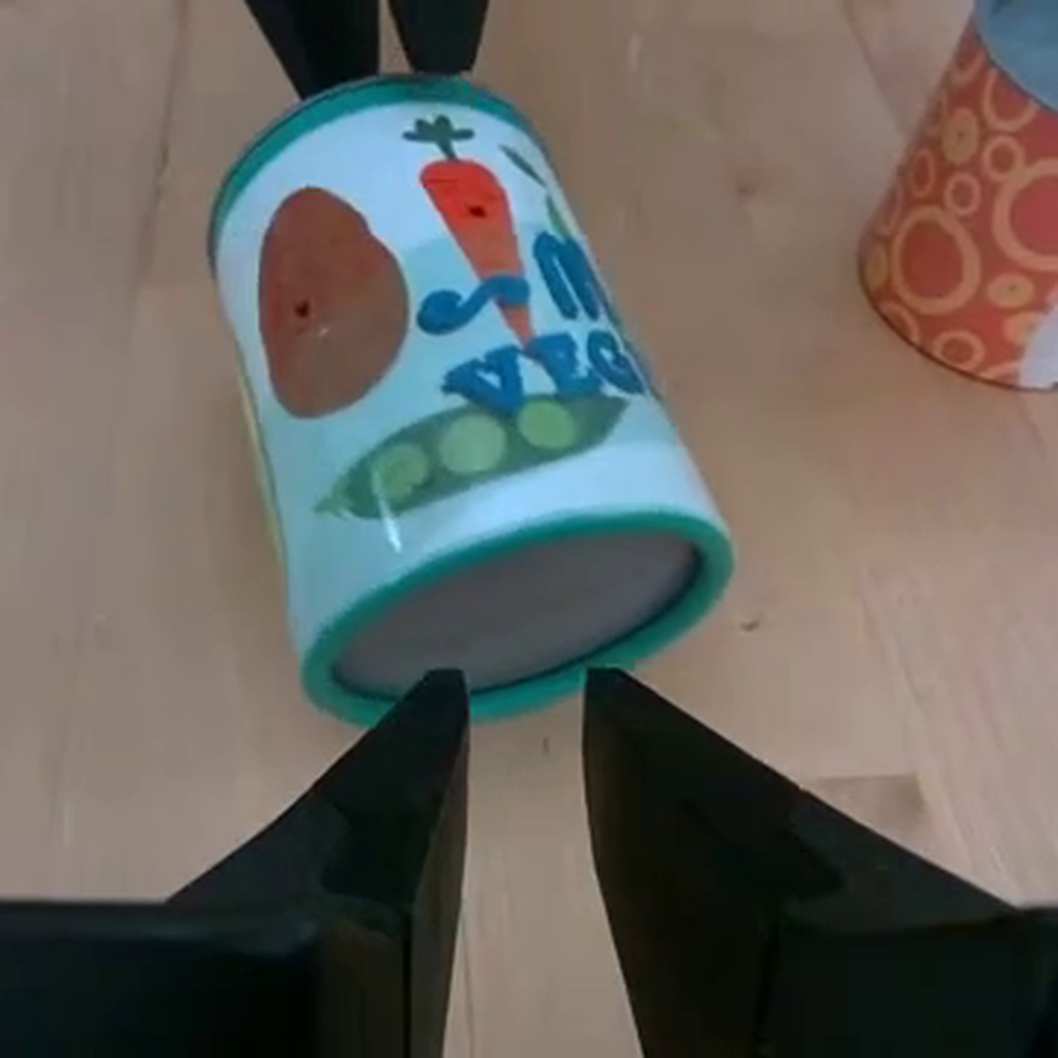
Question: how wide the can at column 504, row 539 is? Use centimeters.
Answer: 5.4 centimetres.

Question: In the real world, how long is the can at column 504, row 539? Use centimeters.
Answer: 9.8 centimetres.

